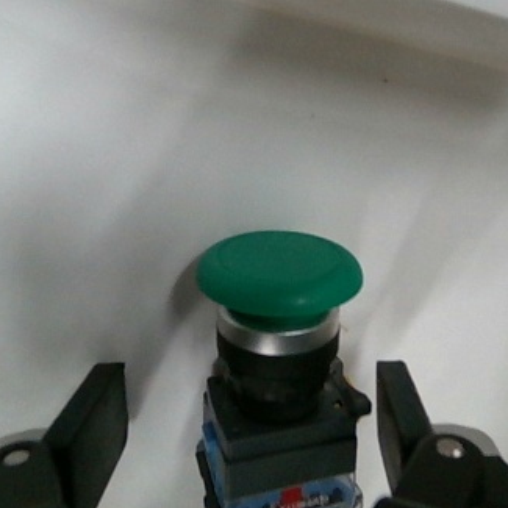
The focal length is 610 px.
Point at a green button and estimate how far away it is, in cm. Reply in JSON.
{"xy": [280, 279], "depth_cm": 13.3}
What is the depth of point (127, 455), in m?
0.157
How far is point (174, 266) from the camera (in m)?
0.153
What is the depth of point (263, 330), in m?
0.132
